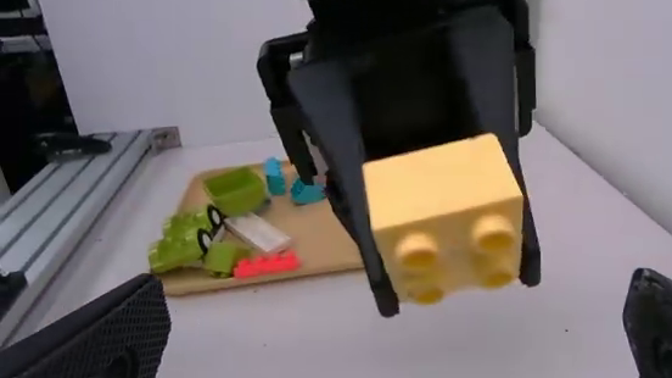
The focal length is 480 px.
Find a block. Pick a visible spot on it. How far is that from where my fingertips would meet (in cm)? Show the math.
Where the fingertips would meet: at (394, 298), depth ~ 9.5 cm
Block: at (449, 212), depth ~ 10.1 cm
Forward = object depth - fingertip depth = 10.1 - 9.5 = 0.6 cm
Right of the fingertips ~ 1.2 cm
Down from the fingertips ~ -1.6 cm
Total distance = sqrt(forward**2 + right**2 + down**2) = sqrt(0.6**2 + 1.2**2 + (-1.6)**2) = 2.1 cm
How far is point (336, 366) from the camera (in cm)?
39.6
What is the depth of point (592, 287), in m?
0.466
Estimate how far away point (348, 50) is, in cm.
16.2
